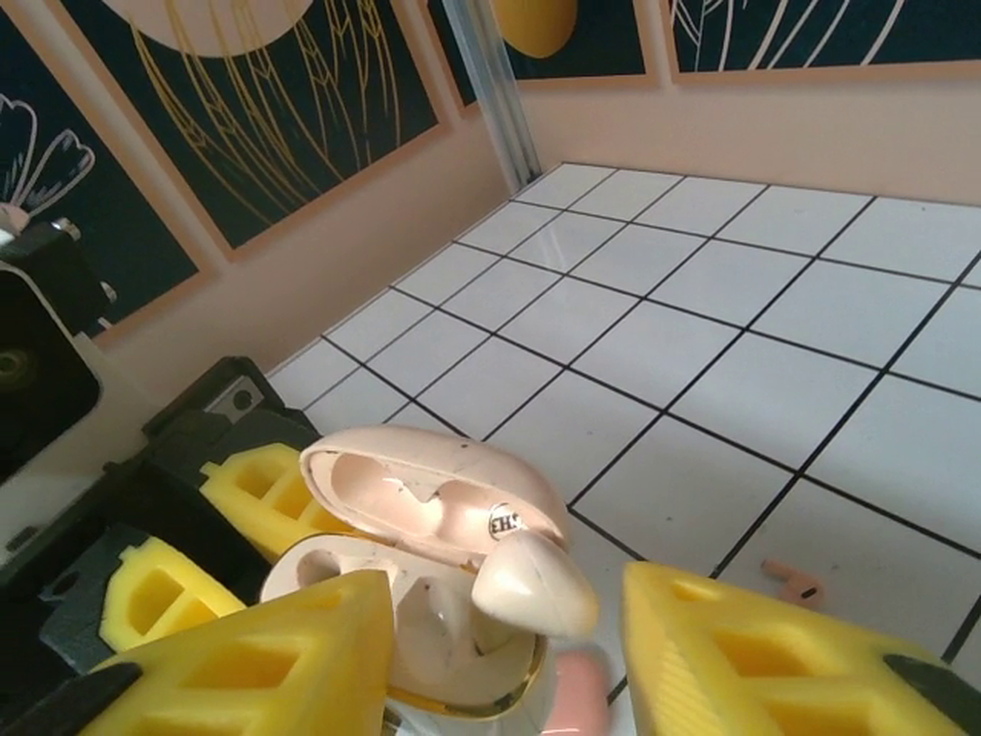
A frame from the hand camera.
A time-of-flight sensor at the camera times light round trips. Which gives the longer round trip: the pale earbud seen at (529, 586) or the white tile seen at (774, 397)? the white tile
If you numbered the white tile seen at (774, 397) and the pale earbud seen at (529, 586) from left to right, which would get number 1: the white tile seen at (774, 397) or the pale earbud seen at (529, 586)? the pale earbud
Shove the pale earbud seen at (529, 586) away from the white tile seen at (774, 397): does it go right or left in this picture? left
